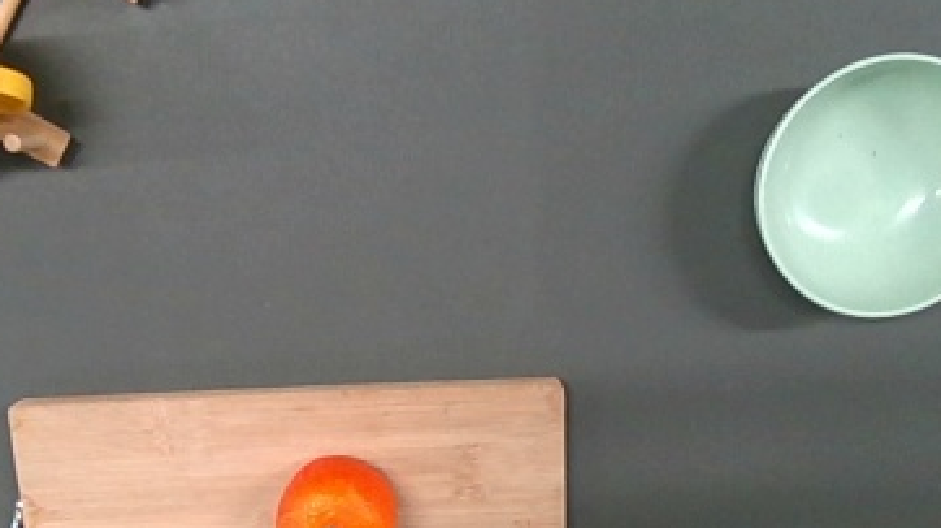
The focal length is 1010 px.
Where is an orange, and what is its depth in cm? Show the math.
Position in the image: (339, 511)
Opposite edges: (276, 517), (396, 517)
Size in the image = 396 - 276 = 120 px
True size ≈ 6.7 cm
Distance from the camera = focal length × true size / size in the image = 1010 × 6.7 / 120 = 56.4 cm
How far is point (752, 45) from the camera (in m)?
0.56
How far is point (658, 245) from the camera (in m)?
0.58
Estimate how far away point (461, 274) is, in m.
0.59
